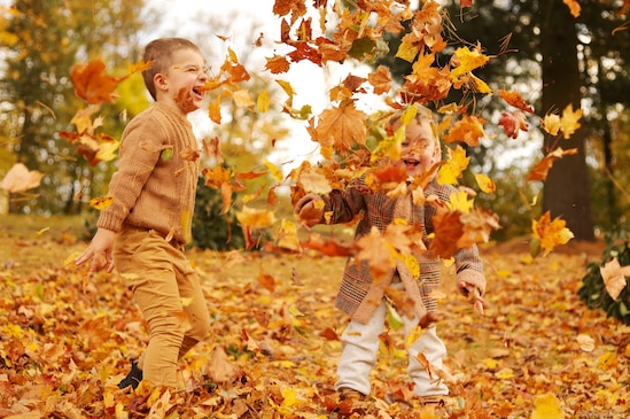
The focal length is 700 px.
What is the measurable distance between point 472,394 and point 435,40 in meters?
2.07

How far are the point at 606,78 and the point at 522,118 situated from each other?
11.8 meters

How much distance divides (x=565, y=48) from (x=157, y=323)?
34.1 feet

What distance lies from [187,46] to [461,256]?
1538 mm

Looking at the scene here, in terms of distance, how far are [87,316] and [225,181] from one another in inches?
109

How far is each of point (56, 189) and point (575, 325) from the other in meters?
18.6

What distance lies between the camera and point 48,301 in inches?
201

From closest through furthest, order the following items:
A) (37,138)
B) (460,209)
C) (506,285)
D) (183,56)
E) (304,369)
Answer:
(460,209)
(183,56)
(304,369)
(506,285)
(37,138)

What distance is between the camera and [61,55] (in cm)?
1906

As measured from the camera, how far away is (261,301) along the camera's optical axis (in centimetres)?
630

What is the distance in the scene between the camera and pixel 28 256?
23.0 feet

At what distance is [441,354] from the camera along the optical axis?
3.18m

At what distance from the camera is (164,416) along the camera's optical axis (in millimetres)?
2452

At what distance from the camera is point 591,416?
3374mm

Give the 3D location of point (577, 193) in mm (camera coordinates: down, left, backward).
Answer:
(-286, -4682, -12482)

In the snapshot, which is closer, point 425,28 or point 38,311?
point 425,28

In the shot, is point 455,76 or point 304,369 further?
point 304,369

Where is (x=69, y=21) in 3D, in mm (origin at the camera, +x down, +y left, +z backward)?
(-5196, 6780, -19393)

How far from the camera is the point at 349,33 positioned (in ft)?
8.98

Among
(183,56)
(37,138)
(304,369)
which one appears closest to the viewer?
(183,56)

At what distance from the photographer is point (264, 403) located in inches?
104

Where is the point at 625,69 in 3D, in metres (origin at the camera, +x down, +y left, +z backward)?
(-2.55, -5.66, -12.75)

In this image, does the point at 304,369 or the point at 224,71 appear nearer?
the point at 224,71
